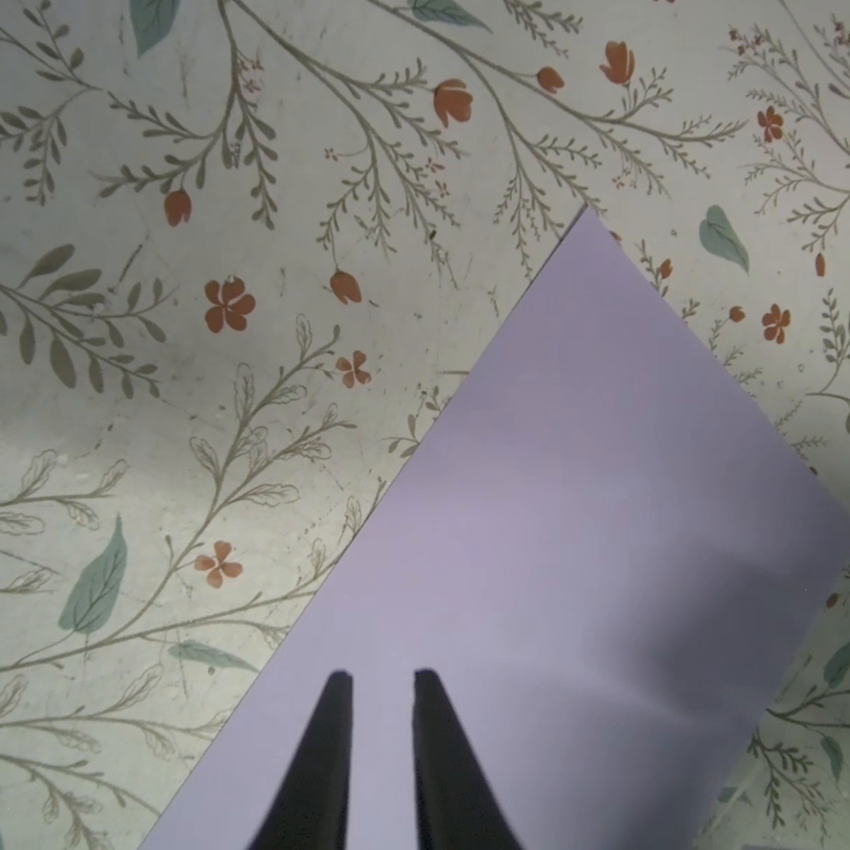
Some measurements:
how far left or right do the fingers have to go to be in line with the purple paper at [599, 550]
Report lengths in millimetres. Leave out the unit. Positive means left.
=> -91
Can you tell how far the purple paper is from the camera in millimetres? Leave out the unit.
=> 197
